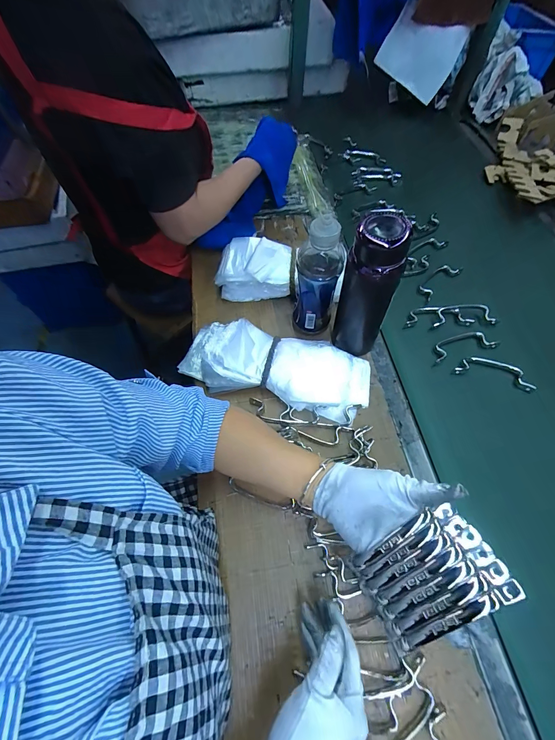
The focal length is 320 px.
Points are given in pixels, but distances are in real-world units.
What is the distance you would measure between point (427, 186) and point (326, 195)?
0.270m

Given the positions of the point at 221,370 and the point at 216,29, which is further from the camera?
the point at 216,29

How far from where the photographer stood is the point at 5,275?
1.164m

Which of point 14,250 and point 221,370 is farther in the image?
point 14,250

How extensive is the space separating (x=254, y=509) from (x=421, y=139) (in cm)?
120.9

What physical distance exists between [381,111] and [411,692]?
4.861 ft

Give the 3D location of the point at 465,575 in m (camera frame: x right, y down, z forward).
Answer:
(0.167, 0.182, 0.281)

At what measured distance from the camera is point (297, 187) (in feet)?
2.684

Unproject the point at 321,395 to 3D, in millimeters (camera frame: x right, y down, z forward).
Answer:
(70, 40, 505)

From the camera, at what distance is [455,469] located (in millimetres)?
907

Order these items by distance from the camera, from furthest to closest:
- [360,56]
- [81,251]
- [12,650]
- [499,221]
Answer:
[81,251], [360,56], [499,221], [12,650]

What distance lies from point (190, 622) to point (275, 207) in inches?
31.84

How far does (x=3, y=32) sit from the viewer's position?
404mm

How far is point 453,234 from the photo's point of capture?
29.28 inches

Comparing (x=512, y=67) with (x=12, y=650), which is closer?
(x=12, y=650)

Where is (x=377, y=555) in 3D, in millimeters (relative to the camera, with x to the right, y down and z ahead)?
(100, 186, 317)

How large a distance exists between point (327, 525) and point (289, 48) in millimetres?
1277

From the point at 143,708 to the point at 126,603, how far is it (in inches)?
2.12

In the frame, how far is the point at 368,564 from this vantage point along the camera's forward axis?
0.320 meters

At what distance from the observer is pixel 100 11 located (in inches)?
15.54

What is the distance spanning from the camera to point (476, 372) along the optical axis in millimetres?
573

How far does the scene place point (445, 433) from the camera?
0.928 metres

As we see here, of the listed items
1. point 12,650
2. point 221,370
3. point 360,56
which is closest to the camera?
point 12,650
